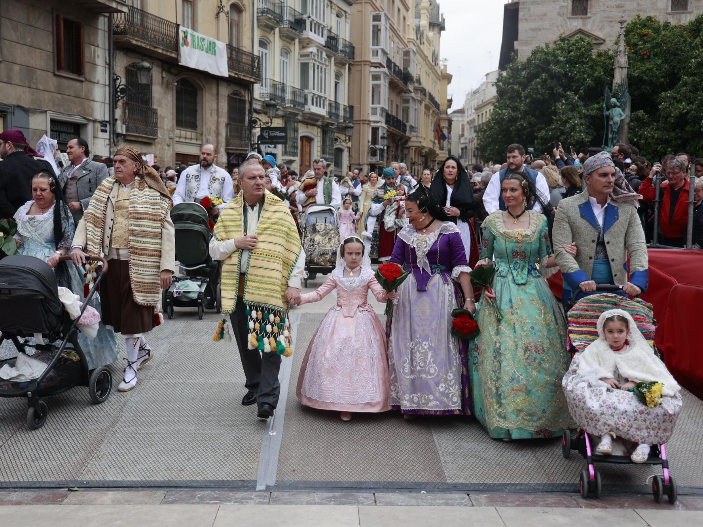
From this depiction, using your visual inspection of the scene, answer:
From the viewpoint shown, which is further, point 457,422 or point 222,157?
point 222,157

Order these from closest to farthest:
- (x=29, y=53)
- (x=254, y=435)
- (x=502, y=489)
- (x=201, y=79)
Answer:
(x=502, y=489) < (x=254, y=435) < (x=29, y=53) < (x=201, y=79)

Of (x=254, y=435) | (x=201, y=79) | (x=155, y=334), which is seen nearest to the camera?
(x=254, y=435)

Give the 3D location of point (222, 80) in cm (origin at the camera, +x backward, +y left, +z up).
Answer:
(-2666, 485, 689)

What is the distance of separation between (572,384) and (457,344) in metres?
1.14

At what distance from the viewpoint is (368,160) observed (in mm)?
45337

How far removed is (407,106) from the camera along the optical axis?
59711 mm

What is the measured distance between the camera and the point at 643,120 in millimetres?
32883

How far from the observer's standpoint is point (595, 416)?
13.7 feet

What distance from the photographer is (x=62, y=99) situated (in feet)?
60.0

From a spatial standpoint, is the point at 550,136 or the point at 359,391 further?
the point at 550,136

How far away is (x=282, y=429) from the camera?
17.2ft

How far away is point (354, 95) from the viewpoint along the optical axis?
46.1 metres

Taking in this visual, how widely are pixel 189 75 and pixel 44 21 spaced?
292 inches

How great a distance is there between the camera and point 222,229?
527 centimetres

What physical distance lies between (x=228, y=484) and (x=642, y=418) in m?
2.47

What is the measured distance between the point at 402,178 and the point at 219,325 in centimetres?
1040

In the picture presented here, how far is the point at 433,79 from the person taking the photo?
258 feet

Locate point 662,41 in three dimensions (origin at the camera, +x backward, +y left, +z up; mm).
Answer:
(-34125, -14850, 10602)

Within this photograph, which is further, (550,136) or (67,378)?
(550,136)

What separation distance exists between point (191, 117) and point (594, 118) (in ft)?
65.2

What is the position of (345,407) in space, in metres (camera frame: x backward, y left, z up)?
(-5.36, 0.05, -1.09)

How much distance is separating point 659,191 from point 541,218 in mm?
4697
